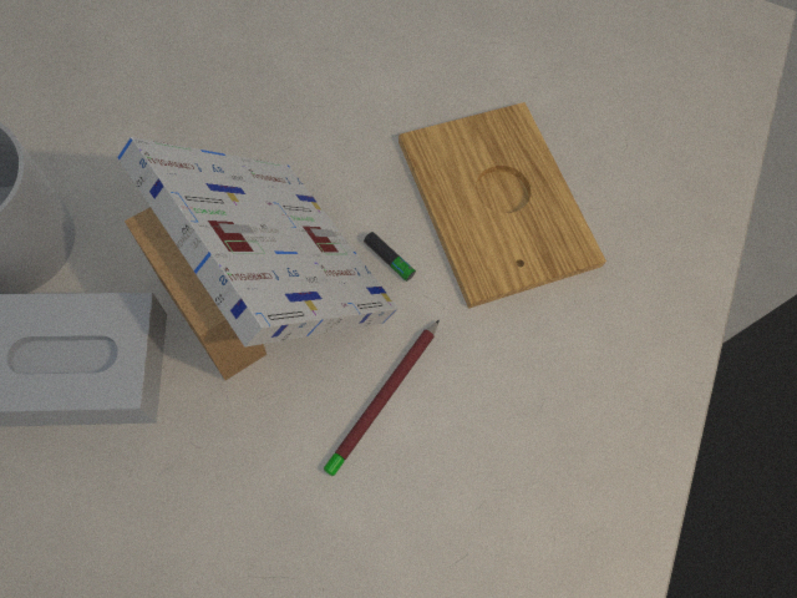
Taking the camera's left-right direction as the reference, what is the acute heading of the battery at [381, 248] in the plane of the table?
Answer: 45 degrees
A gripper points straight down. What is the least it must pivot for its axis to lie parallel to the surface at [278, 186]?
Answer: 42 degrees
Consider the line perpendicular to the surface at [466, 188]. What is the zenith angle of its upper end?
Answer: 0 degrees
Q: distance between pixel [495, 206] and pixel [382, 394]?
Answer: 17 centimetres
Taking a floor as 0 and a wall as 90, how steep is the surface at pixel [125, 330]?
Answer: 0 degrees
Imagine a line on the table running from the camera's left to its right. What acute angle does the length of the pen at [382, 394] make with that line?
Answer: 55 degrees
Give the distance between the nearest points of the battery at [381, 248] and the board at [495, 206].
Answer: 3 centimetres
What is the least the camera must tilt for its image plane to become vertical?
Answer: 67 degrees
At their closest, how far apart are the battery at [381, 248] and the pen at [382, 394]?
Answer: 4 centimetres
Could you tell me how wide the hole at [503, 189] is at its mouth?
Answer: 4 centimetres
